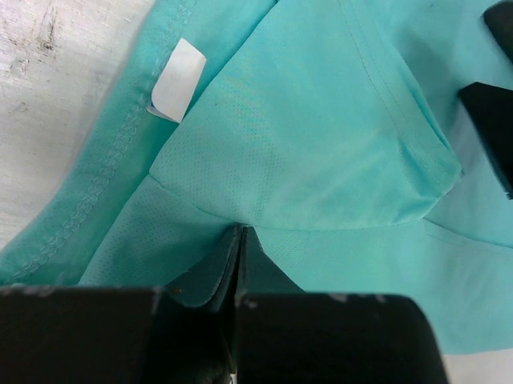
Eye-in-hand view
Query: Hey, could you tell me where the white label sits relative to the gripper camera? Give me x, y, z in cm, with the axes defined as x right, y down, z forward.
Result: (-3.0, -4.5, 12.2)
